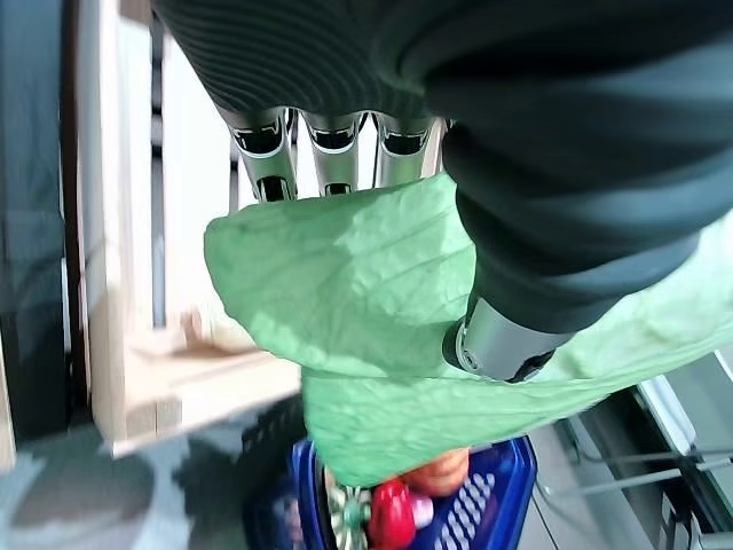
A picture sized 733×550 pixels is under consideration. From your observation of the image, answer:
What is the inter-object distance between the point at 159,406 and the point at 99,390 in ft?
0.141

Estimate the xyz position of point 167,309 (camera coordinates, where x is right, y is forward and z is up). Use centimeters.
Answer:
(-22.2, 38.5, -1.3)

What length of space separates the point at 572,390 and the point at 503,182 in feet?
0.335

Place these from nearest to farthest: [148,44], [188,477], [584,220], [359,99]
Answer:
1. [584,220]
2. [359,99]
3. [148,44]
4. [188,477]

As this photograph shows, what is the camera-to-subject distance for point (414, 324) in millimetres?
130

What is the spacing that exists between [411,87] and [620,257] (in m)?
0.047

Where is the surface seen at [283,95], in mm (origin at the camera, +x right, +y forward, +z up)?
(-23, 90, 51)

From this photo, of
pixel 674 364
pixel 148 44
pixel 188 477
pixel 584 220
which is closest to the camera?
pixel 584 220

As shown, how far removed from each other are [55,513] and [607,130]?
79.6 cm

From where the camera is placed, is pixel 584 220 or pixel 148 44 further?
pixel 148 44

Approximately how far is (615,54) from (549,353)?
0.226 feet

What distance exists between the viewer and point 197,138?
1.239ft

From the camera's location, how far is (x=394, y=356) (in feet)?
0.437

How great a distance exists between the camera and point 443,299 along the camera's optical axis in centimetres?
12.5

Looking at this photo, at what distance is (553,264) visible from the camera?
0.069 meters

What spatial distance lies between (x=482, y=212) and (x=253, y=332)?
99 mm

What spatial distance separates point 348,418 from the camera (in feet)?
0.494

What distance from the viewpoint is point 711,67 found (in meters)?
0.042

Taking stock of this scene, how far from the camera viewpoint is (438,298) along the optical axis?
12.5 centimetres

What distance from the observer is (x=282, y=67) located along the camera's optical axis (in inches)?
3.05

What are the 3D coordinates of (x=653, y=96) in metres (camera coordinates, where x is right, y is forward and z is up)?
(0.036, 0.046, 0.026)

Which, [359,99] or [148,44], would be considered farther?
[148,44]
